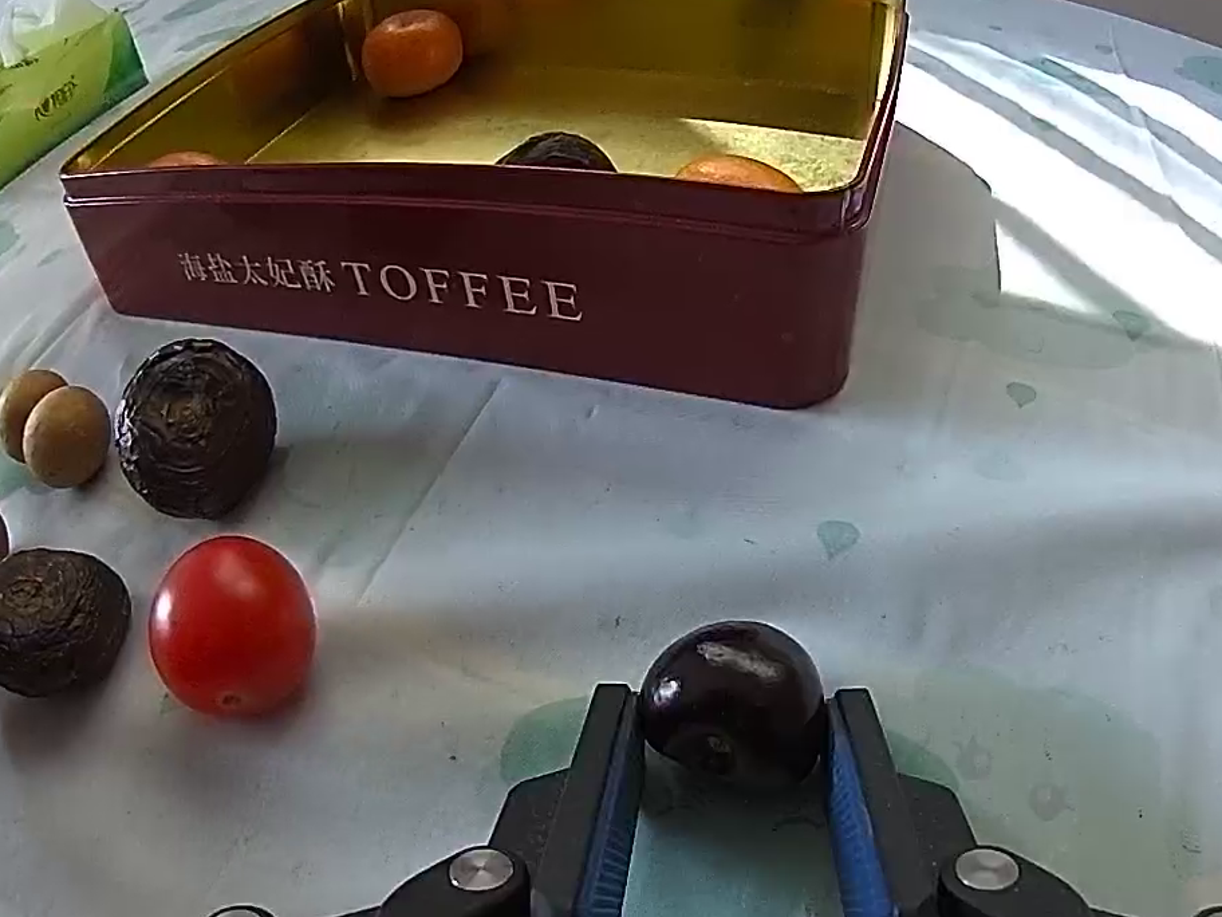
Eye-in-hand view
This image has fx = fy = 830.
Were the orange at (410,50) and the dark round fruit at (730,704) swapped, would the camera then see the orange at (410,50) to the left or right of the dark round fruit at (730,704)?
[A] right
[B] left
-> A
If the dark round fruit at (730,704) and the orange at (410,50) exchange spots in this image, where does the dark round fruit at (730,704) sit relative to the orange at (410,50), right or left?
[A] left
[B] right
-> A
After the wrist spins the camera 360 degrees about its viewing axis, where does the red cherry tomato at (232,625) appear, right or left?
[A] left
[B] right
-> A
